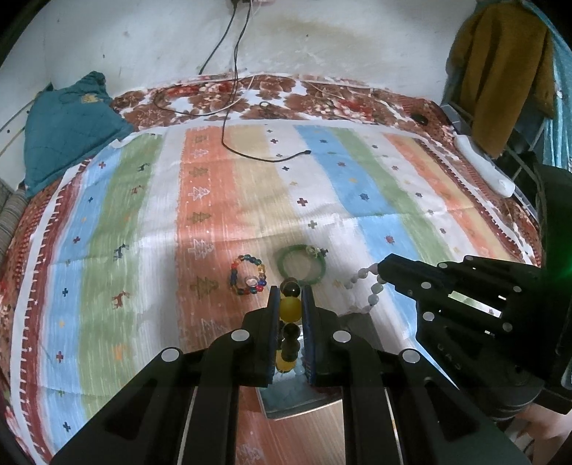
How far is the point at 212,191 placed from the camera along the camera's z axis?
0.41 metres

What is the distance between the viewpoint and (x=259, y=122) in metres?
0.62

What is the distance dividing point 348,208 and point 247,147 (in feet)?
0.94

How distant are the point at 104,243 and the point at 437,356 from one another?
1.480 ft

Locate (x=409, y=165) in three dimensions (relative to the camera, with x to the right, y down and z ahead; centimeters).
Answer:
(38.0, -21.0, 60.4)

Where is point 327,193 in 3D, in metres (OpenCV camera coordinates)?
(0.083, -0.078, 0.448)

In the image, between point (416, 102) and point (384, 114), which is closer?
point (384, 114)

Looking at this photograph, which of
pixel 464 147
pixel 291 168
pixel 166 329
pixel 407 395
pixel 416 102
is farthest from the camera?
pixel 416 102

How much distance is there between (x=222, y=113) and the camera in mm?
627

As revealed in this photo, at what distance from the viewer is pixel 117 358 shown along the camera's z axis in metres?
0.20

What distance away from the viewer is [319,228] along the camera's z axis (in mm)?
387

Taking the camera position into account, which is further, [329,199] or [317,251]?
[329,199]

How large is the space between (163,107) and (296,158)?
532 millimetres

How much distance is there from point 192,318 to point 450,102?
155.9cm

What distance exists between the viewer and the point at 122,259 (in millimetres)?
290

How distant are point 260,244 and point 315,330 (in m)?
0.28

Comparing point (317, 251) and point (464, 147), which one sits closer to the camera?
point (317, 251)

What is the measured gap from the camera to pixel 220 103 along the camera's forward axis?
657mm

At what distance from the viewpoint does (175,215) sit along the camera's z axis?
362 millimetres

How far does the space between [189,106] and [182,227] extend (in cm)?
52.3

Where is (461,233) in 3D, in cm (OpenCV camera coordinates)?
(45.0, -0.1, 45.0)

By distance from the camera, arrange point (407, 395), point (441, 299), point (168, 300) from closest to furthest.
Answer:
1. point (407, 395)
2. point (441, 299)
3. point (168, 300)

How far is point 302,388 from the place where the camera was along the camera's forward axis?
22.5 centimetres
